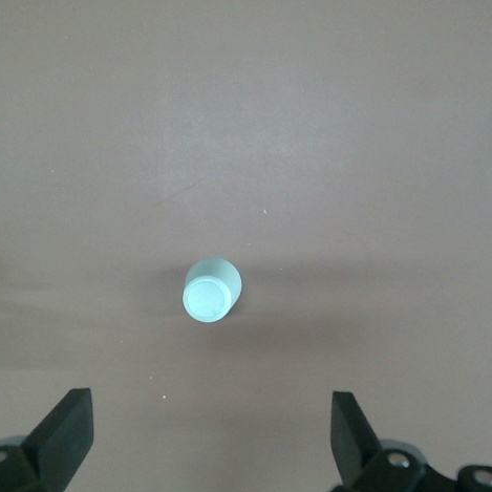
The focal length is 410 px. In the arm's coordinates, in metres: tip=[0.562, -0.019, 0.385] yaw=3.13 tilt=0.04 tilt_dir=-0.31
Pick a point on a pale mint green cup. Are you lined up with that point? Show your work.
Pale mint green cup: pixel (213, 292)
Spot straight below the gripper: (241, 267)
Offset right in the picture ≈ -0.030 m
Offset up in the picture ≈ -0.015 m
Picture right, in the arm's axes = (cos(yaw), sin(yaw)) = (cos(3.13), sin(3.13)) = (-1.000, 0.012)
Picture up, in the arm's axes = (-sin(yaw), cos(yaw)) = (-0.012, -1.000)
Move = offset right * picture right + offset up * picture up = -0.030 * (-1.000, 0.012) + (-0.015) * (-0.012, -1.000) = (0.030, 0.015) m
Target = tip + move = (0.562, -0.019) + (0.030, 0.015) = (0.592, -0.004) m
Distance to move = sqrt(0.030^2 + 0.015^2) = 0.034 m
Lined up (within 0.02 m)? 0.034 >= 0.02, so no
